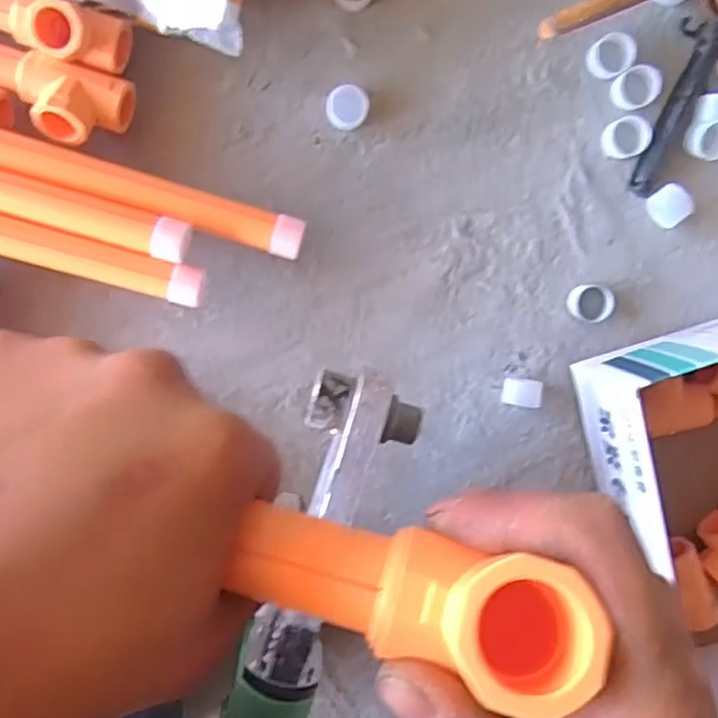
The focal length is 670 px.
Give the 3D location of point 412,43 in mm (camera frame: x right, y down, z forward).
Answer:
(37, -221, 470)

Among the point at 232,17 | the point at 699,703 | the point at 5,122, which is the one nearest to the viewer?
the point at 699,703

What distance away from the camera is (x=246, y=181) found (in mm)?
481

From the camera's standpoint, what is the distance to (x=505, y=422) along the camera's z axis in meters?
0.522

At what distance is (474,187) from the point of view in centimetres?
49.1

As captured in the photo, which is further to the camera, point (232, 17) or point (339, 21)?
point (339, 21)

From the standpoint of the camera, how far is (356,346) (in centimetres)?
50.7

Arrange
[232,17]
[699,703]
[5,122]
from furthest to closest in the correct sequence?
1. [5,122]
2. [232,17]
3. [699,703]

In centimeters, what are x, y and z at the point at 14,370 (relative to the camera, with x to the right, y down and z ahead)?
(-8.5, 0.3, 16.4)

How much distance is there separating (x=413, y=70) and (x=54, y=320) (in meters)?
0.312

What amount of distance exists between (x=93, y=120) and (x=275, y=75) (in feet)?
0.416

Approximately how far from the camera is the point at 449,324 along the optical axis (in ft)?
1.668

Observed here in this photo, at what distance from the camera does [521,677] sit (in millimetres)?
164

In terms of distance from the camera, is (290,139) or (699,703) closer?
(699,703)

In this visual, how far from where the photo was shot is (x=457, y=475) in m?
0.528

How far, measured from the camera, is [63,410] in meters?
0.156

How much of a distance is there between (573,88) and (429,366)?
225 millimetres

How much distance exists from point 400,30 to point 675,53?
196 millimetres

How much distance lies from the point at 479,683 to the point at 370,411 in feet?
0.811

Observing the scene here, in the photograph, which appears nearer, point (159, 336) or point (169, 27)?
point (169, 27)

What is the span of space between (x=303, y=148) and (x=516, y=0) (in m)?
0.183

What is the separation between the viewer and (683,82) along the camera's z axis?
1.556ft

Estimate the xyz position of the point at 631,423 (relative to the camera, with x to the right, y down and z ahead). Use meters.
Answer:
(0.174, 0.042, 0.429)
